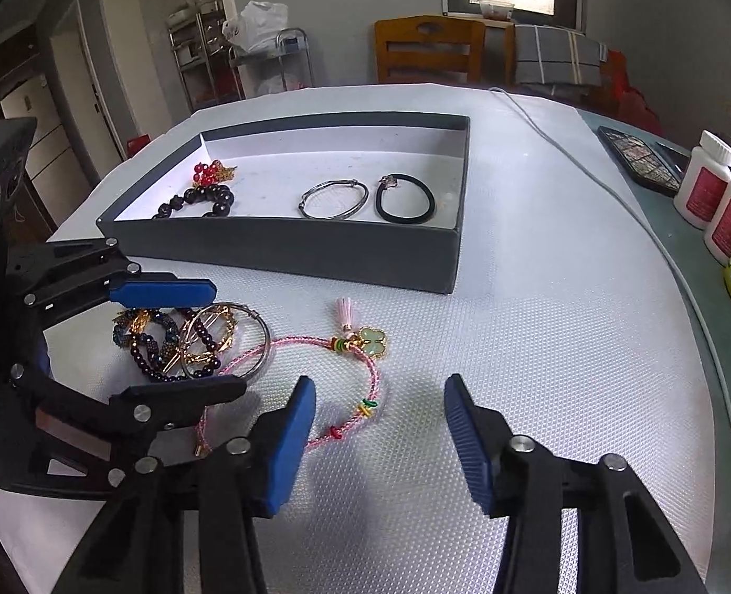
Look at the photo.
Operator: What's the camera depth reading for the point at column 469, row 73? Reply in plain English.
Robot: From the lens, the point at column 469, row 73 is about 86.6 cm away.
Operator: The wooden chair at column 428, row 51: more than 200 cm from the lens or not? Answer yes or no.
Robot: no
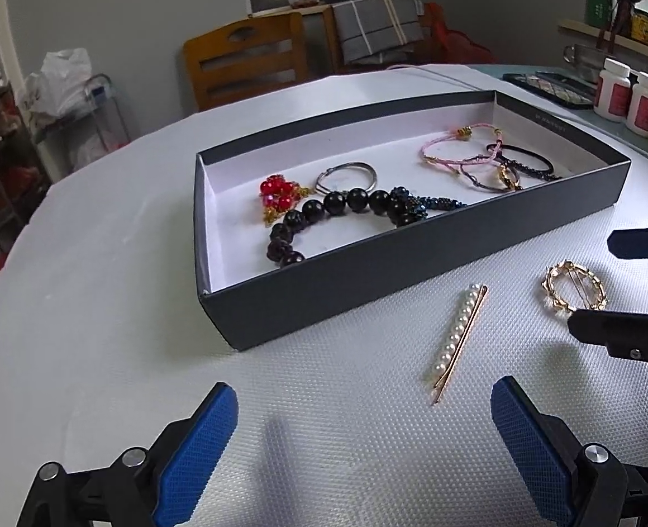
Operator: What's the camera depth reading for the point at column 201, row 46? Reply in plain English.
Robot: From the lens, the point at column 201, row 46 is about 95.7 cm away.
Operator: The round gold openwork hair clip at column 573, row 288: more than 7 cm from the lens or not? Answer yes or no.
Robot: yes
